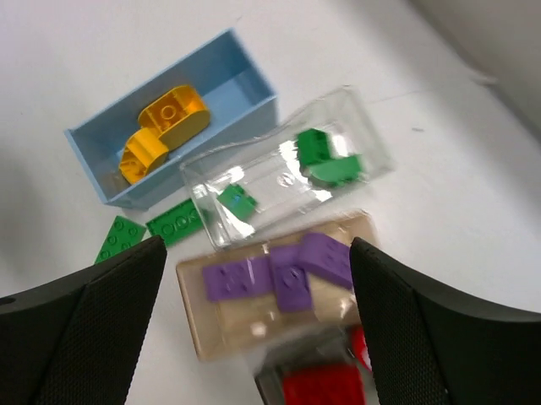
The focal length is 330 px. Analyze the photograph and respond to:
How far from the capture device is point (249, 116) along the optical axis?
27.3 centimetres

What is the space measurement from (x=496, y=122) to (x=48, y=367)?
15.33 inches

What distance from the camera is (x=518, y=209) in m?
0.31

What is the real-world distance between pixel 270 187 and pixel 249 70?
0.11 meters

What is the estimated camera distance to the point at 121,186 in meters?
0.31

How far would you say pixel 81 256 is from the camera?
0.34 meters

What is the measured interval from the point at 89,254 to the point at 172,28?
0.845 ft

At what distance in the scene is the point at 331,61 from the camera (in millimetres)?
342

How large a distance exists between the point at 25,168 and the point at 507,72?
0.50m

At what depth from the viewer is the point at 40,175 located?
35.0 cm

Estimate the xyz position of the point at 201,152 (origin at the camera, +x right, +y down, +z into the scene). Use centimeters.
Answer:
(-5.9, -4.7, 28.3)

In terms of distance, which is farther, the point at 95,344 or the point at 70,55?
the point at 70,55

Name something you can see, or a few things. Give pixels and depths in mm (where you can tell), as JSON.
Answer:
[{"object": "light blue bin", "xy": [151, 181], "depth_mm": 280}, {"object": "peach bin", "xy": [245, 321], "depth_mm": 320}, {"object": "clear bin", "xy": [279, 181]}]

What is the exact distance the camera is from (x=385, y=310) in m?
0.10

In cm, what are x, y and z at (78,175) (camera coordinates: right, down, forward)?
(-20.4, -3.4, 34.8)

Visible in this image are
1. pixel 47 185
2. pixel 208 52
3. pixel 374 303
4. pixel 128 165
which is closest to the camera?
pixel 374 303

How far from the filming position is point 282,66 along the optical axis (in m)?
0.34

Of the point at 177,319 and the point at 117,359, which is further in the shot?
the point at 177,319
